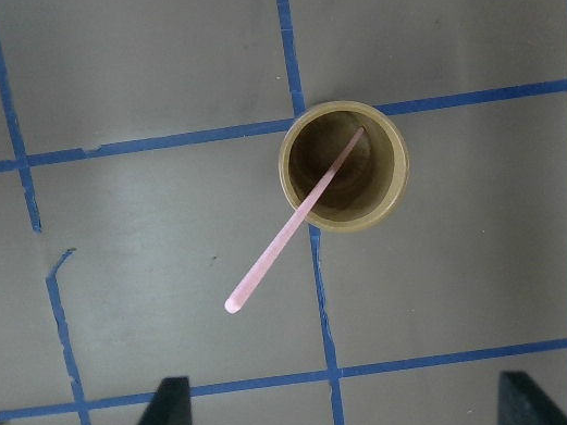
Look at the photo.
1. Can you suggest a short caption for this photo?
A pink stick leans out of a round tan cup on a grey surface marked with blue lines.
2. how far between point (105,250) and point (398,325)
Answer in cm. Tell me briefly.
About 27.8 centimetres.
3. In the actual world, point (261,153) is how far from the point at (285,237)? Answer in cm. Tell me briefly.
approx 16.3 centimetres
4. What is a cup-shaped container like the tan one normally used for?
Holding drinks or small items
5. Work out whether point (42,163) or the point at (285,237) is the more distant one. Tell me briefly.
Point (42,163) is farther.
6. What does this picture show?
Seen from above, a round tan cup with a long pink stick resting in it sits on a grey surface crossed by blue lines, with dark gripper tips at the bottom corners.
